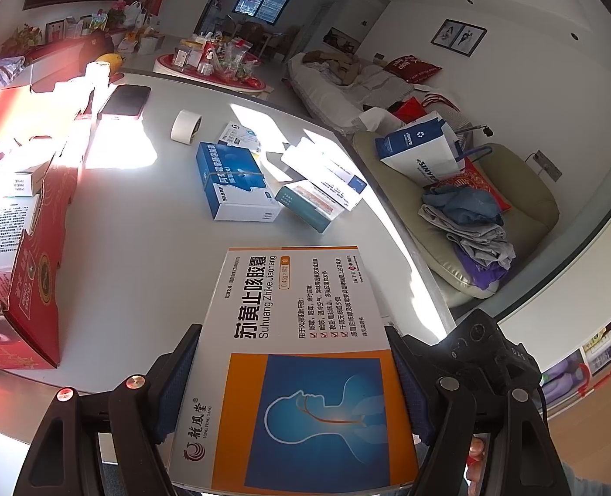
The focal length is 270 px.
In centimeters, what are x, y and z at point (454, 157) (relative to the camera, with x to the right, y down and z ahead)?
(60.5, -36.6, 91.7)

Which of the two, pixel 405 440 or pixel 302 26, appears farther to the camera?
pixel 302 26

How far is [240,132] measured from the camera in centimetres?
40.9

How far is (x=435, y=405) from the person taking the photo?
0.061 m

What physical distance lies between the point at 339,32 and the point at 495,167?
4189 mm

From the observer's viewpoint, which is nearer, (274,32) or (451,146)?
(451,146)

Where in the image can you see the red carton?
(30,270)

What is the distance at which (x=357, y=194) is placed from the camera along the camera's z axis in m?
0.379

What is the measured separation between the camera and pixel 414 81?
213.4cm

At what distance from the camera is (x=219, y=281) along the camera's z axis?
12.6cm

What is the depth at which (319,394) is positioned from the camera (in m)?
0.077

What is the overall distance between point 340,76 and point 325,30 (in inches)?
85.03

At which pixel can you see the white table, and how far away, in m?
(130, 235), 0.207 m

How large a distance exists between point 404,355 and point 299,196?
239 mm

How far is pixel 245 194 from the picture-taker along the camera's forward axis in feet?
0.928

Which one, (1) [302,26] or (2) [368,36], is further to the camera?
(1) [302,26]

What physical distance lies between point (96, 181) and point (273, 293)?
25.3 cm

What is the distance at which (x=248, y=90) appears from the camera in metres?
1.350

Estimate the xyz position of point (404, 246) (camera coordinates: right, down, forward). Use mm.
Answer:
(180, -3, 460)
